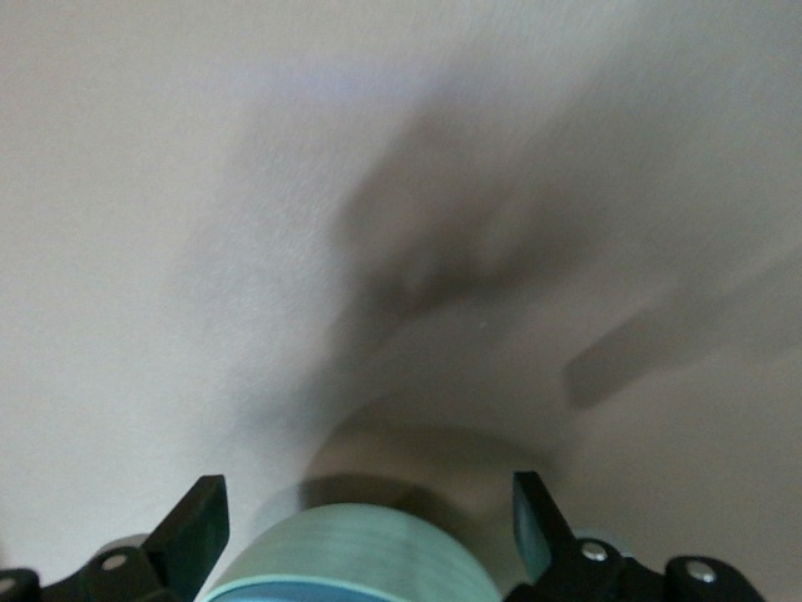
Which way, up or down in its own camera frame, should the end effector shift to point directly at the green bowl near (357, 553)?
A. down B. up
Answer: A
Along the gripper's forward direction, how far do the fingertips have left to the green bowl near (357, 553)?
Answer: 0.3 inches
